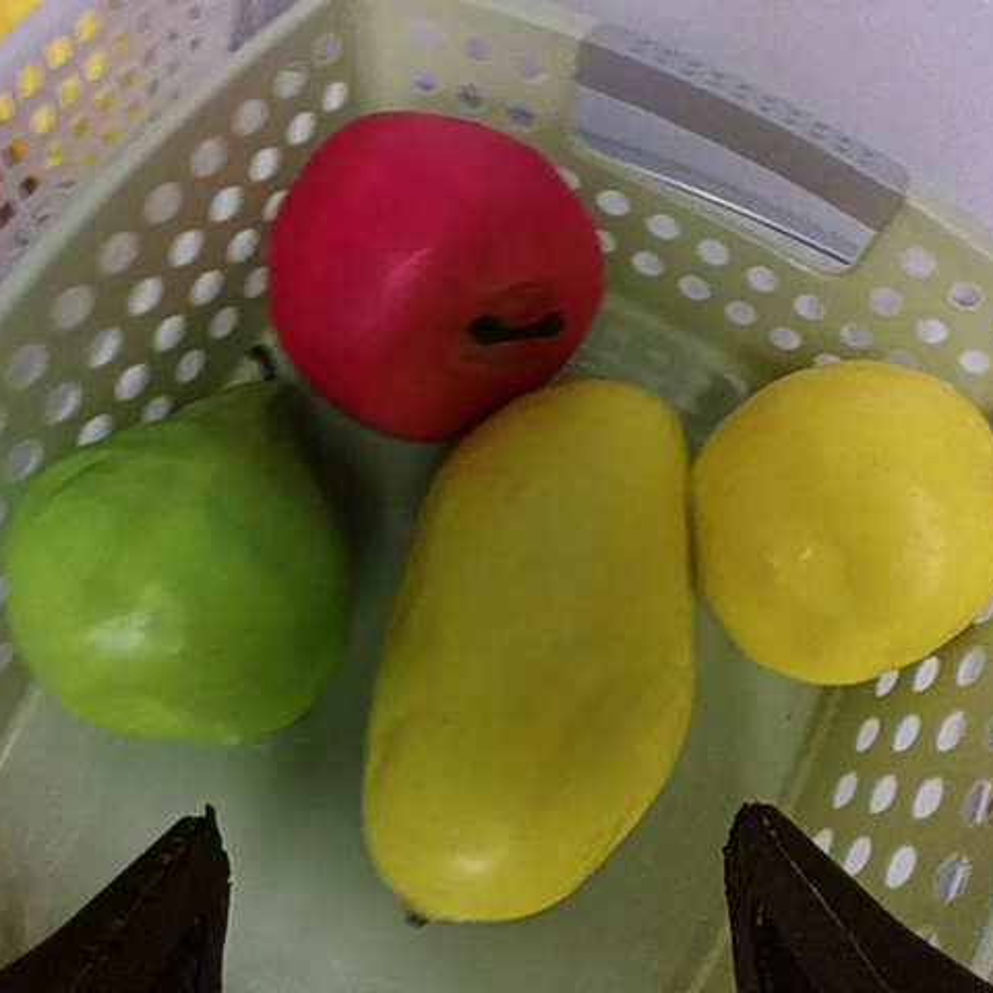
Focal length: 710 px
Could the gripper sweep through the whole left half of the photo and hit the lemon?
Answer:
no
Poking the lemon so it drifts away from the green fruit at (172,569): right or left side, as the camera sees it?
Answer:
left
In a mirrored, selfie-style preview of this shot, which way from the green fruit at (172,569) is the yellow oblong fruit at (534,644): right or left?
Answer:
left
